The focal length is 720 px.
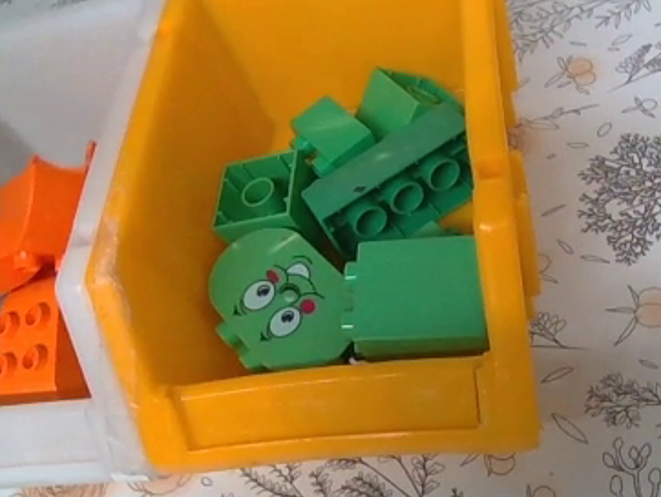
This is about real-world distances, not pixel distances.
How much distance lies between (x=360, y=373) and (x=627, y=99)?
0.166m

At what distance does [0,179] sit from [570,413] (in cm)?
26.5

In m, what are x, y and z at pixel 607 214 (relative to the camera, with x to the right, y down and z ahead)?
(0.100, -0.012, 0.252)

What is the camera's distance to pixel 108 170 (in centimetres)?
23.3

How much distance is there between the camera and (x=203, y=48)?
0.275 metres

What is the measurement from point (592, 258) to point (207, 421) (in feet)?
0.461

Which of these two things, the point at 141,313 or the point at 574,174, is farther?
the point at 574,174

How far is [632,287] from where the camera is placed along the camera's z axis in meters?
0.232

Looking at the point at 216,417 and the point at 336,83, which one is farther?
the point at 336,83

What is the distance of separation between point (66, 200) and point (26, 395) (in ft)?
0.240

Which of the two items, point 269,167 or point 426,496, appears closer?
point 426,496

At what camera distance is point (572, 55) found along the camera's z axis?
301 mm

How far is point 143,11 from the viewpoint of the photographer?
11.10 inches

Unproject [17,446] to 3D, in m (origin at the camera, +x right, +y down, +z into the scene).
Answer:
(-0.101, 0.064, 0.236)

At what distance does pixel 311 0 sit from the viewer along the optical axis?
0.275 meters

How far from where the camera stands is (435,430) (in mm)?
194

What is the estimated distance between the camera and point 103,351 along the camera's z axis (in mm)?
211
